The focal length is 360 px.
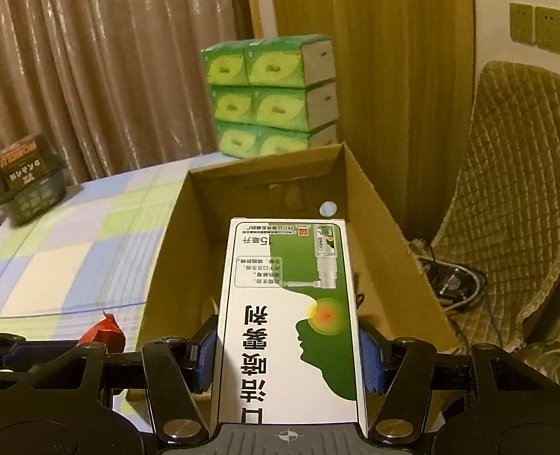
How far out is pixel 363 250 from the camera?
18.34 inches

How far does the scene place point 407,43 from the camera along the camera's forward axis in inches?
28.92

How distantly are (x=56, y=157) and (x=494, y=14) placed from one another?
107.7 centimetres

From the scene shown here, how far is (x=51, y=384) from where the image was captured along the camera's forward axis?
6.6cm

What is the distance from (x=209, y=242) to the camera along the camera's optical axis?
0.51 m

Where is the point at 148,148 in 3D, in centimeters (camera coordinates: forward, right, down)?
(164.2, -62.8, -38.1)

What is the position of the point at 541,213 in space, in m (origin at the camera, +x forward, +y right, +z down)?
(0.559, 0.495, -0.030)

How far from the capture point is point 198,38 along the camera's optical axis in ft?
4.52

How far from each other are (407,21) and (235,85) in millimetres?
427

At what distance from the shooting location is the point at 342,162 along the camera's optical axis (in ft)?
1.54

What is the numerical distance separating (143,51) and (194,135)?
47.2cm

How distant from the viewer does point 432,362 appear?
8.1 cm

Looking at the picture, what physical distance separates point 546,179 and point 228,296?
667mm

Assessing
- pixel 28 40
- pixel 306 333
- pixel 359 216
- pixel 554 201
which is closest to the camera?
pixel 306 333

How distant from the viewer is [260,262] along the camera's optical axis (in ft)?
0.47

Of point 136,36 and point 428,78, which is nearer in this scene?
point 428,78

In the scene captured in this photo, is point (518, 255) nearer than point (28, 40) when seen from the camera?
Yes

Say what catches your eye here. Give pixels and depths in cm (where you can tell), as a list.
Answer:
- quilted chair (531, 193): 58.9 cm
- cardboard box (366, 212)
- candy packet (104, 331): 16.1 cm
- dark basket (27, 183): 66.4 cm
